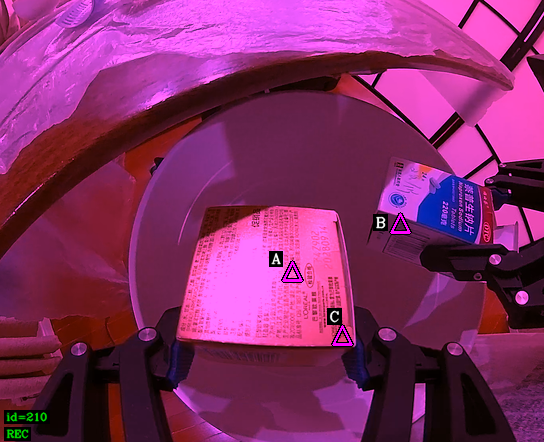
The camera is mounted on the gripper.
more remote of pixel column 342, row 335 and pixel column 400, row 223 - pixel column 400, row 223
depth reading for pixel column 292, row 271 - 89 mm
